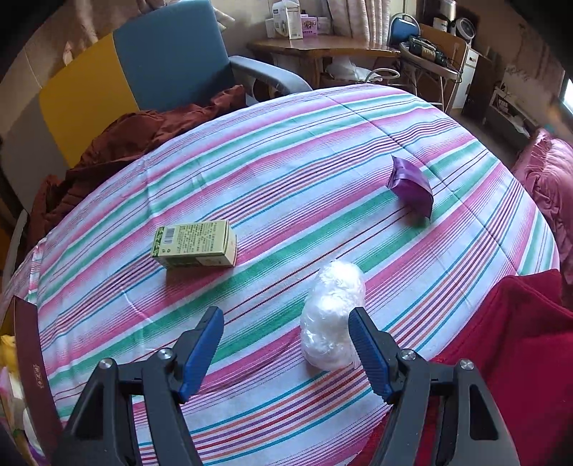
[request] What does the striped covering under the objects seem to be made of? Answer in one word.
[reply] Fabric
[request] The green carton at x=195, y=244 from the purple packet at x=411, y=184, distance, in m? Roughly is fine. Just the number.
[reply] 0.20
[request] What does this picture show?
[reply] A black two-fingered gripper is held over a striped cloth with a small box, a translucent white bottle-shaped object and a little purple item on it, in a furnished room.
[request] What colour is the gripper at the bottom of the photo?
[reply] The gripper is black.
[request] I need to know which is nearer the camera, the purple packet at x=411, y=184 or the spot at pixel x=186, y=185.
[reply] purple packet at x=411, y=184
